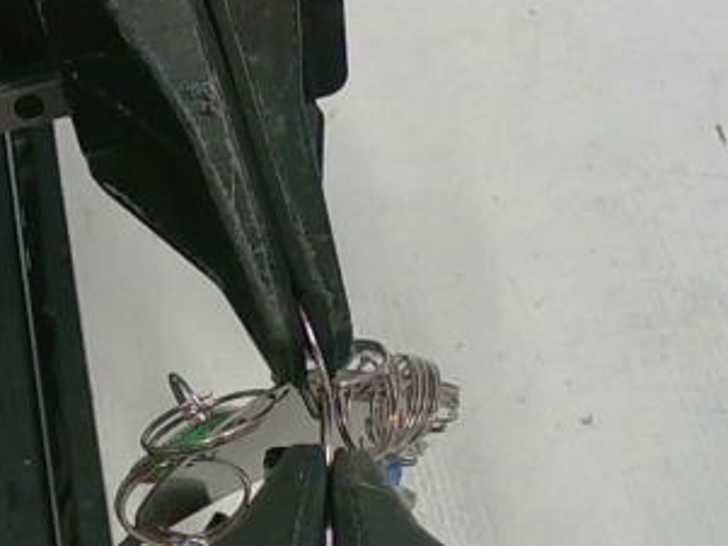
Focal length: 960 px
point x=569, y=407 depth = 0.45 metres
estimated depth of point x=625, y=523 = 0.42 metres
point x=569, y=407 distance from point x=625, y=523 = 0.06 metres
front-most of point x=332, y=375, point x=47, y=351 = point x=332, y=375
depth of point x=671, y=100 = 0.53 metres
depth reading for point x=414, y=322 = 0.46 metres
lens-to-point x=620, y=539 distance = 0.42 metres
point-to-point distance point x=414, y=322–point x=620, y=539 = 0.14 metres
